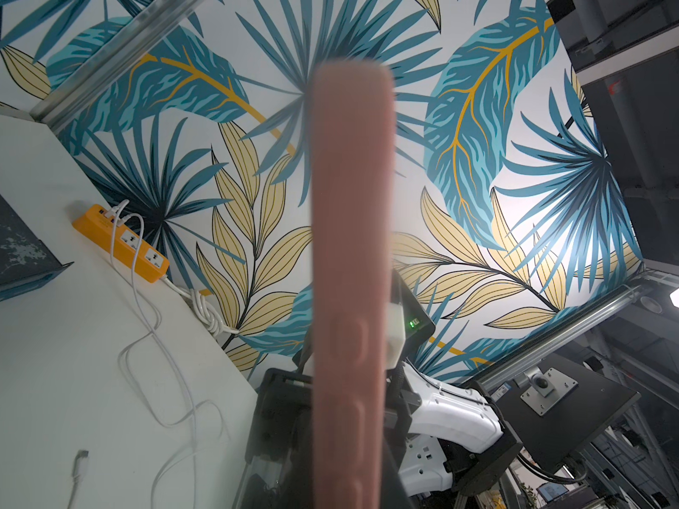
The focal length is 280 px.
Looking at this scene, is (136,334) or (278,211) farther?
(278,211)

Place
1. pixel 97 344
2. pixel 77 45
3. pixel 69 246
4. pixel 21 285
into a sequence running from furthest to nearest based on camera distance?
1. pixel 77 45
2. pixel 69 246
3. pixel 97 344
4. pixel 21 285

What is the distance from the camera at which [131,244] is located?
1.757 feet

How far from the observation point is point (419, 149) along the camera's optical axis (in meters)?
0.607

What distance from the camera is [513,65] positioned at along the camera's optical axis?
57.2 cm

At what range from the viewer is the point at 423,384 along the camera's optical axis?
32.5 cm

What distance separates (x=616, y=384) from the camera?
0.577 m

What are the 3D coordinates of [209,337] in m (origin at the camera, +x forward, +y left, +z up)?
(0.631, 0.287, -0.171)

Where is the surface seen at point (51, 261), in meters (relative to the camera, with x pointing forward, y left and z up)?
(0.377, 0.379, -0.008)

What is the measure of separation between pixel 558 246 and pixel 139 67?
3.202ft

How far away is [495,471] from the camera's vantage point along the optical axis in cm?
35.9

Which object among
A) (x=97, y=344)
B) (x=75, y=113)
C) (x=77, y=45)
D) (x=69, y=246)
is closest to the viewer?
(x=97, y=344)

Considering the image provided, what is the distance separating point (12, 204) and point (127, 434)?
0.352 metres

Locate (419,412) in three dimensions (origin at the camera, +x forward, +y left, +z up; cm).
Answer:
(30.6, -8.7, -15.9)

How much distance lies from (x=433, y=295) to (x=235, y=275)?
1.547ft

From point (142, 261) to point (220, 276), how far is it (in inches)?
6.49

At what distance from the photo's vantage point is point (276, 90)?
0.585 m

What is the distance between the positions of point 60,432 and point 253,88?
23.13 inches

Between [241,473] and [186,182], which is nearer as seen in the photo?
[241,473]

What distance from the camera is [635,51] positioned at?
1.413 m

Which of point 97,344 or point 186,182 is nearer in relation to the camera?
point 97,344

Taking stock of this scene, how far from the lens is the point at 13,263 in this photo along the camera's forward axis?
336 mm

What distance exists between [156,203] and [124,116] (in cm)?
17.4
